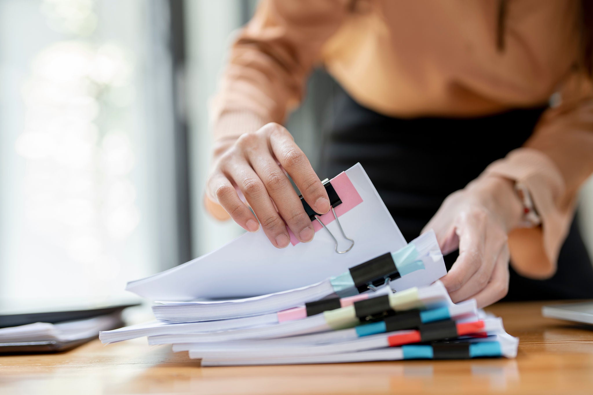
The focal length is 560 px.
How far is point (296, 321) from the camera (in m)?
0.394
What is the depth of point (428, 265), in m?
0.418
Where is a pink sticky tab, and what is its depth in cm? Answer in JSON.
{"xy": [340, 209], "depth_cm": 44.2}
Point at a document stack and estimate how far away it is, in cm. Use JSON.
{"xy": [328, 310], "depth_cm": 39.4}
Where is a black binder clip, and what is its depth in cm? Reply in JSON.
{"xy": [332, 204], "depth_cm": 44.2}
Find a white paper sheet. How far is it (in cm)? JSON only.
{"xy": [287, 263], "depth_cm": 44.5}
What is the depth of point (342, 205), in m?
0.442
